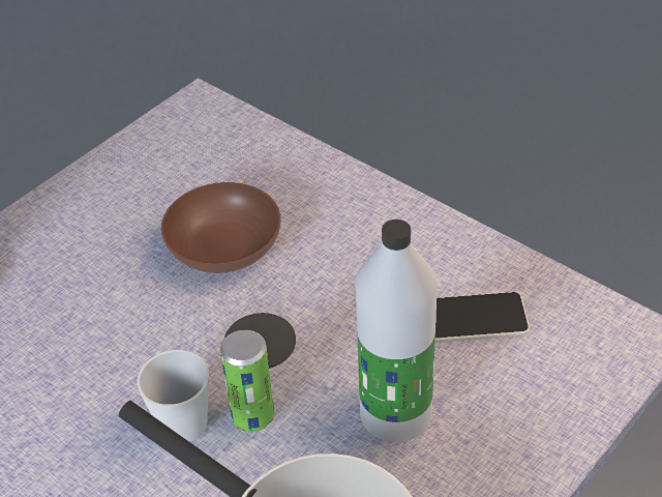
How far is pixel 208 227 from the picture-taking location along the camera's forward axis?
160.5cm

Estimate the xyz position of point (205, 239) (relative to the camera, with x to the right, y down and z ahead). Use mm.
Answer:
(-179, -12, 1589)

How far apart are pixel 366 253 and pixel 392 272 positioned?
15.91 inches

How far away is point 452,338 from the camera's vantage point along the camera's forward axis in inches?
56.60

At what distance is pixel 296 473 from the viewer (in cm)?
120.0

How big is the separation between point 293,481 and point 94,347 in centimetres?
38.8

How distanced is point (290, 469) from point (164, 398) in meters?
0.242

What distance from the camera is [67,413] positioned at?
4.546ft

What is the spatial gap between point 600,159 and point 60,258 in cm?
167.2

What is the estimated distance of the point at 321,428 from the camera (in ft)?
4.444

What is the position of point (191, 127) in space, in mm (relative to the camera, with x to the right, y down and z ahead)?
(-221, -192, 1777)

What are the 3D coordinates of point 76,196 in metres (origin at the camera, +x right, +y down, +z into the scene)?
(-0.381, -0.078, 1.672)

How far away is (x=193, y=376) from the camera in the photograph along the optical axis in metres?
1.349

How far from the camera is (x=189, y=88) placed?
1.851 m

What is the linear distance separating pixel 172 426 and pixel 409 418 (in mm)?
278

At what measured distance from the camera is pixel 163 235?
153.2cm

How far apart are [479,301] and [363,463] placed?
37.2 cm

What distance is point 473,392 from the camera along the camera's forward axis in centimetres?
138.3
